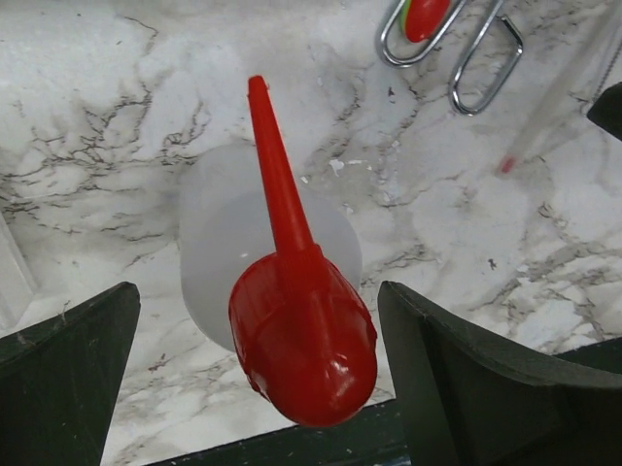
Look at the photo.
(1) Tell me the distance from the viewpoint to the point at (x=248, y=224).
Solution: about 13cm
(2) Estimate the distance that separates the point at (x=479, y=269) and the point at (x=248, y=224).
Solution: about 20cm
(3) Say the depth of the point at (x=448, y=92).
Solution: about 23cm
(4) Which is closest to the camera between the point at (x=506, y=423) and the point at (x=544, y=328)?
Solution: the point at (x=506, y=423)
(5) Is the point at (x=479, y=269) less than 50cm from the camera?
Solution: yes
(6) How far does the point at (x=359, y=174) lie from the point of view of this shot?
Solution: about 23cm
